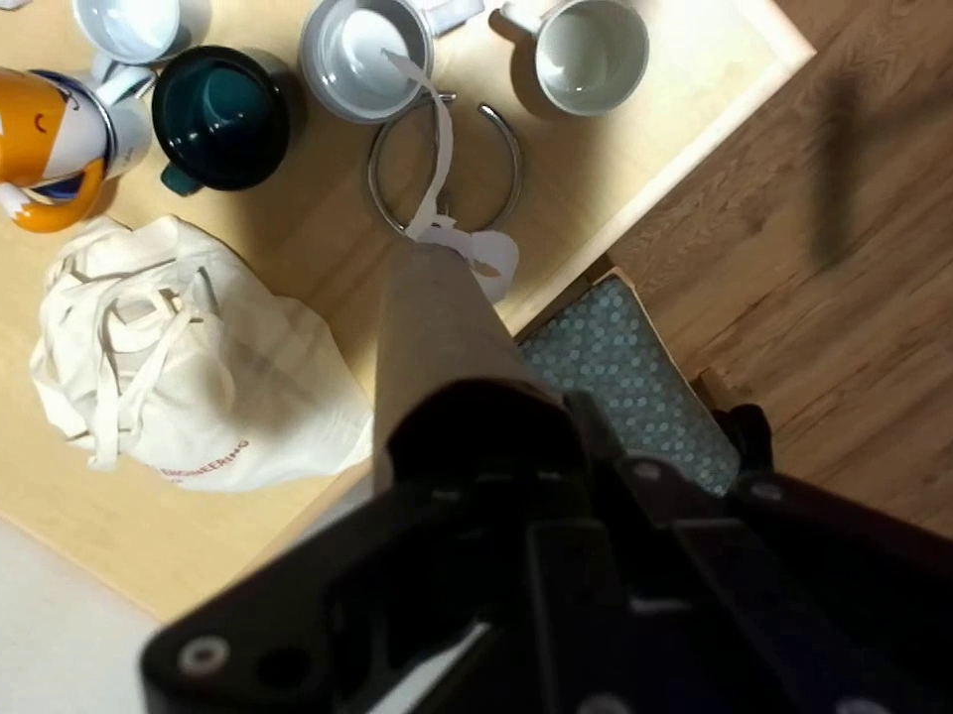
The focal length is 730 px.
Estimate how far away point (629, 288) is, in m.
0.990
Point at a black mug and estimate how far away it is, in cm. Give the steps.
Pixel: (224, 116)
Edges: (157, 138), (284, 98)
Span in the image = sqrt((284 - 157)^2 + (138 - 98)^2) = 133 px
Actual span ≈ 10.1 cm
Depth = focal length * actual span / span in the image = 730 * 10.1 / 133 = 55.4 cm
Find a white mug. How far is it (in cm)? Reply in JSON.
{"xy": [365, 60], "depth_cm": 55.2}
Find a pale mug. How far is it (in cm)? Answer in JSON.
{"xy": [592, 55], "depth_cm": 53.8}
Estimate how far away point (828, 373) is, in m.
1.505
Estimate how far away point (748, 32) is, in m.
0.566
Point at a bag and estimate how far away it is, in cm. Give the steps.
Pixel: (205, 376)
Edges: (180, 486), (234, 252)
Span in the image = sqrt((234 - 180)^2 + (486 - 252)^2) = 240 px
Actual span ≈ 21.0 cm
Depth = focal length * actual span / span in the image = 730 * 21.0 / 240 = 63.9 cm
